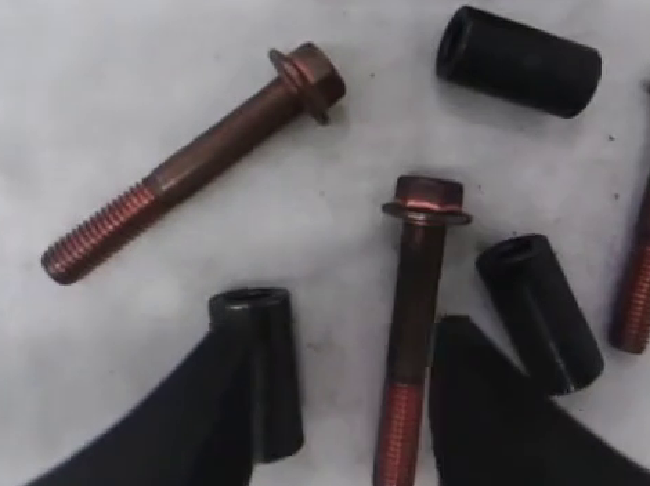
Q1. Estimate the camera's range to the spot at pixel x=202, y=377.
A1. about 9.4 cm

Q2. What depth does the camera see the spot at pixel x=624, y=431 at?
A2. about 17.7 cm

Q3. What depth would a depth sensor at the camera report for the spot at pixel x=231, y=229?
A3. about 15.5 cm

